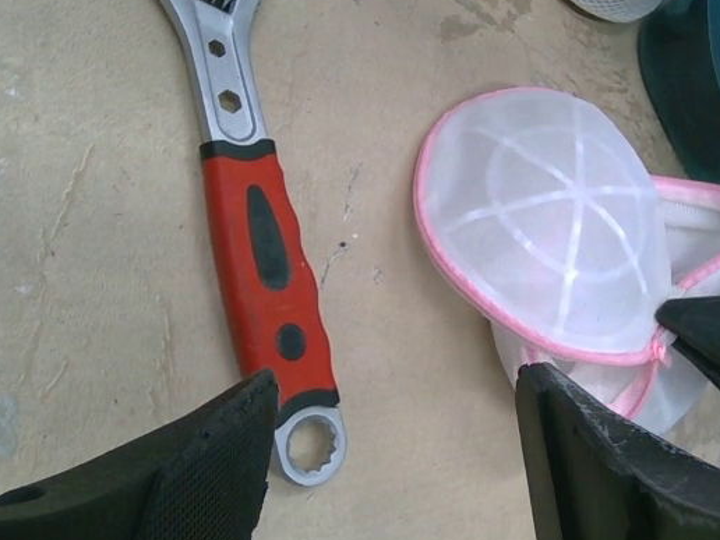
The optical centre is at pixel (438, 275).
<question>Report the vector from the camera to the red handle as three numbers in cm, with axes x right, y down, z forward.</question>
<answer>[-6.5, -0.2, 22.2]</answer>
